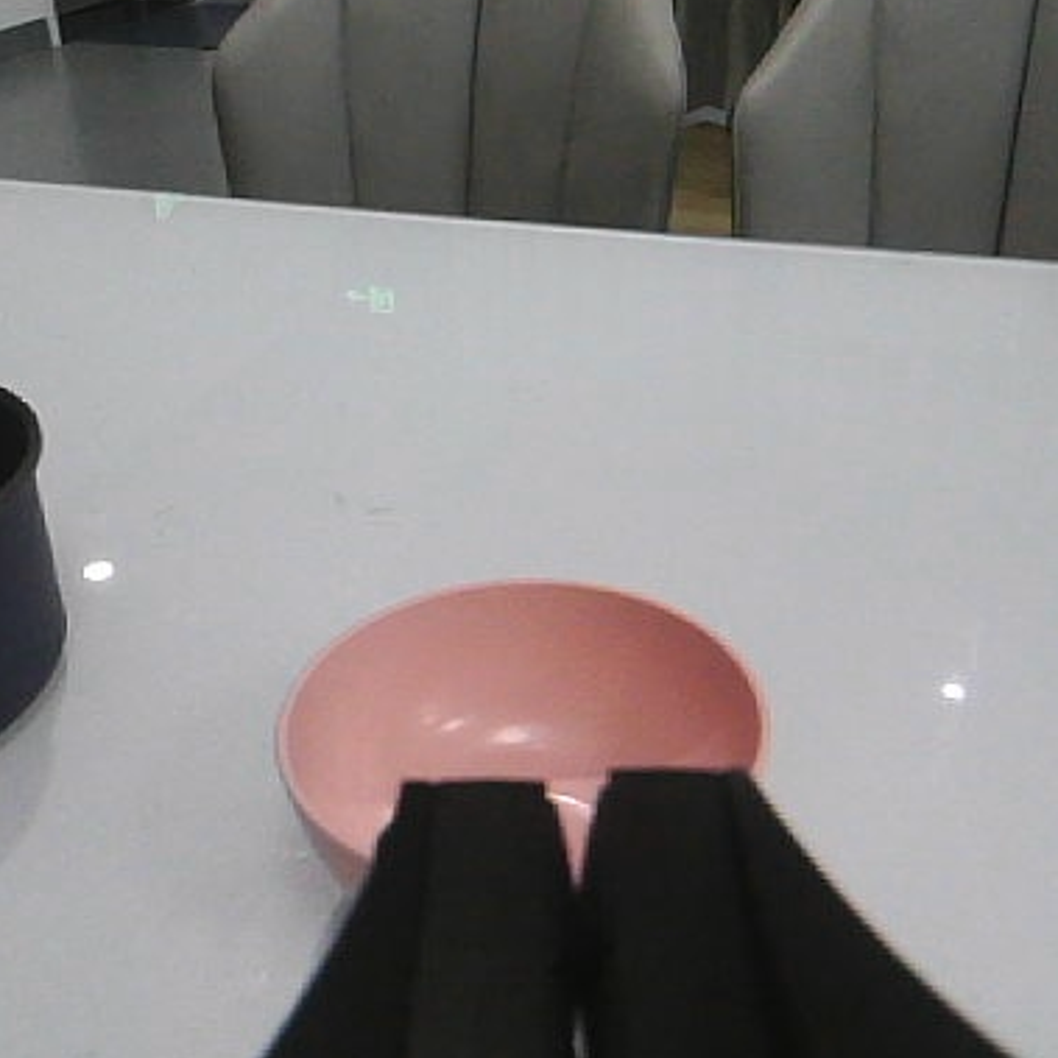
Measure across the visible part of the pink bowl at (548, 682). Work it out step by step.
Physical span ≈ 13.5 cm
Opposite edges: (277, 740), (764, 710)
Span in the image = √((764 − 277)² + (740 − 710)²) = 488 px
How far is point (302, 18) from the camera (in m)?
1.382
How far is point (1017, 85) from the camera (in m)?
1.253
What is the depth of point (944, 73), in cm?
125.2
